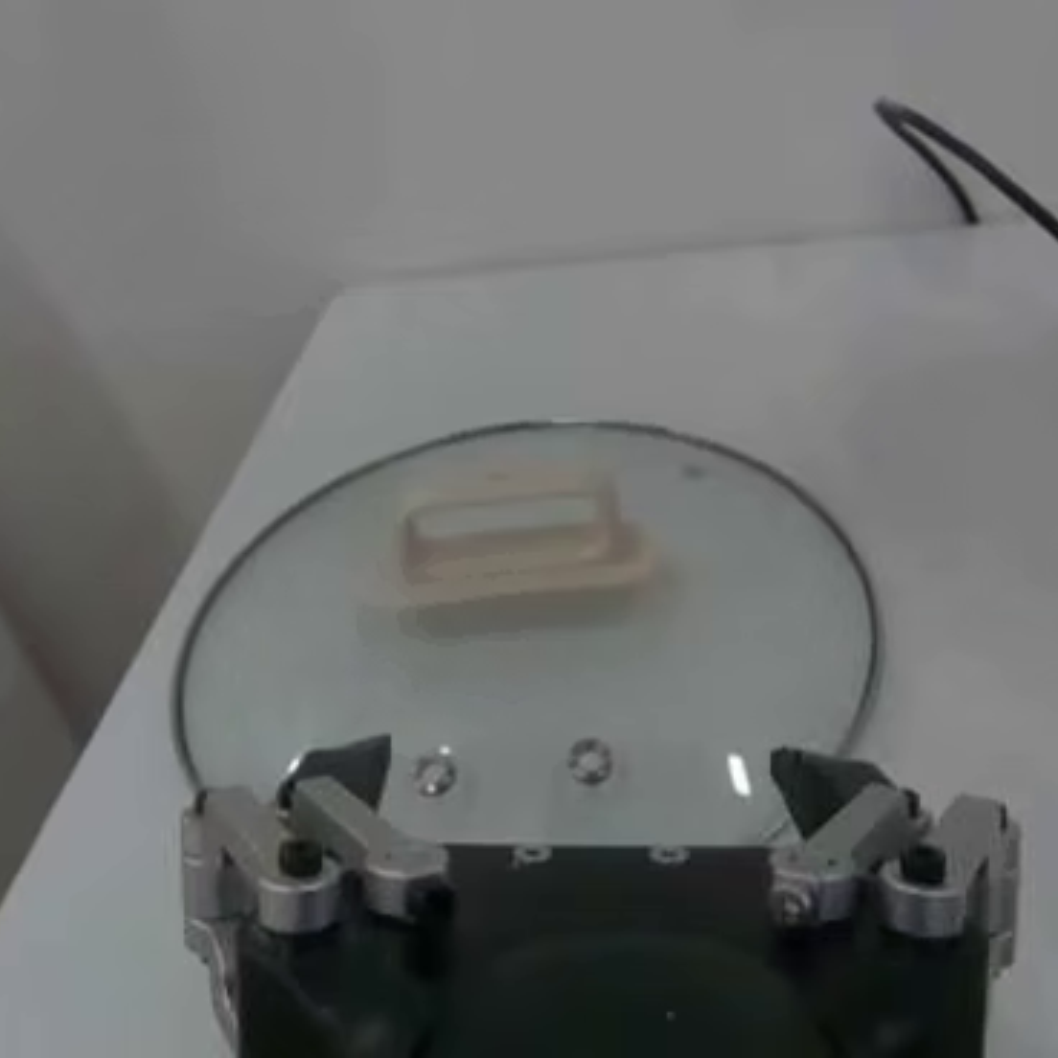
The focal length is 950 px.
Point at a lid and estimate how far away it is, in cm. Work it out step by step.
Position in the image: (564, 599)
Edges: (191, 633), (875, 633)
Span in pixels = 875 - 191 = 684 px
Real span ≈ 28.0 cm
Depth = focal length · real span / span in pixels = 950 · 28.0 / 684 = 38.9 cm
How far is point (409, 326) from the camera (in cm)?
62.8
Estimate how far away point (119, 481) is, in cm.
80.3
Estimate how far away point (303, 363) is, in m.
0.599
